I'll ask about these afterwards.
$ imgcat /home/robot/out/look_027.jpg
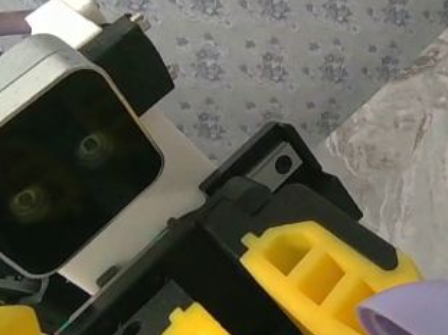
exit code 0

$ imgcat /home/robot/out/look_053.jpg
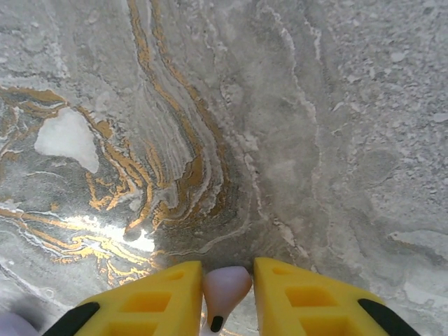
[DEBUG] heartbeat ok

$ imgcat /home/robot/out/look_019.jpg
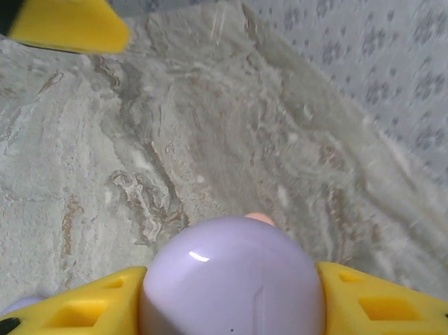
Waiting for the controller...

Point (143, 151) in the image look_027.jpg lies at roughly 5.6 inches from the camera.
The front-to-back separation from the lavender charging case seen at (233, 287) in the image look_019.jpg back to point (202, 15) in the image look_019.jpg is 22.2 inches.
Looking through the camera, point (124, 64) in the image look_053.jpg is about 3.2 inches away.
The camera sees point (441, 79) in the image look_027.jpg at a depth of 24.9 inches.
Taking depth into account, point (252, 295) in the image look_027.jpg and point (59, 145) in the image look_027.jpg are 2.9 inches apart.
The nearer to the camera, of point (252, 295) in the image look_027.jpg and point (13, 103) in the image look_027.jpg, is point (13, 103) in the image look_027.jpg.
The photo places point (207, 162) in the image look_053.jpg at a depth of 3.4 inches.
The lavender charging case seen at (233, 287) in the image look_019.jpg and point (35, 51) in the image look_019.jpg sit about 21.6 inches from each other.
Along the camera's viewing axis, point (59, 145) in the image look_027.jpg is 5.1 inches out.
